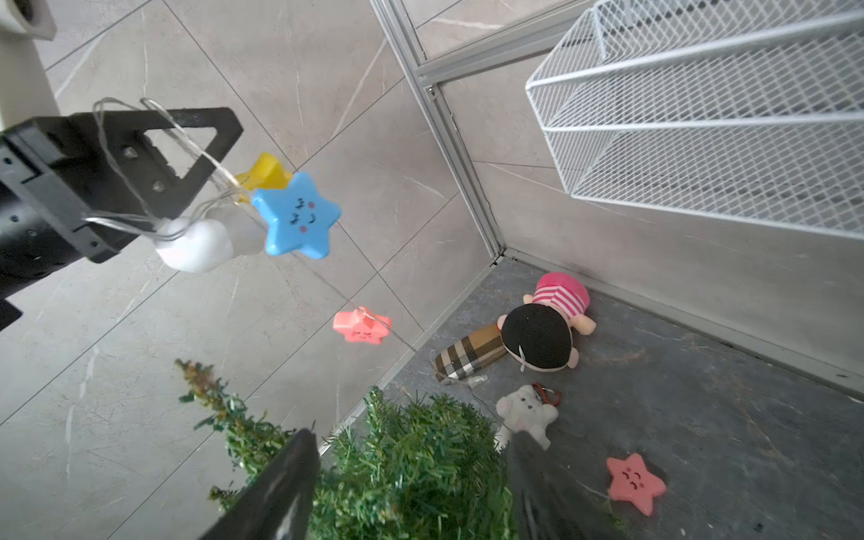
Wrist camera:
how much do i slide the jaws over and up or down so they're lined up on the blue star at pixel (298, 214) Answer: 8.3 cm to the left and 2.7 cm up in the gripper's frame.
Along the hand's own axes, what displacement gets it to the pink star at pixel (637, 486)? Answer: The move is 26.6 cm to the right, 29.3 cm down and 15.7 cm forward.
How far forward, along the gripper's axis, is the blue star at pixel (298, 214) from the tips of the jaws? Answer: It's 14.0 cm.
